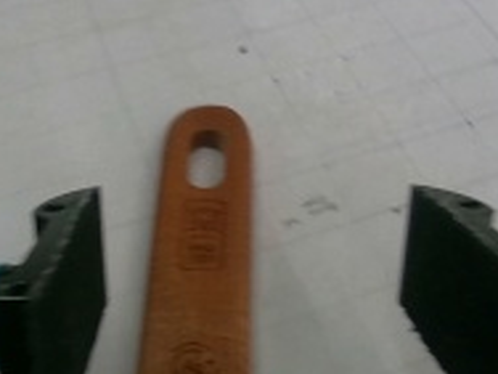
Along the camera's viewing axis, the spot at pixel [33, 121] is 17.0 cm out.
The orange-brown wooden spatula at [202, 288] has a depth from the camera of 13.1 cm.
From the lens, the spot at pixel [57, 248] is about 7.5 cm away.
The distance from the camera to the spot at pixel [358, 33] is 19.9 cm.
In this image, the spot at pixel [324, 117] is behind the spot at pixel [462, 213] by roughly 8.7 cm.
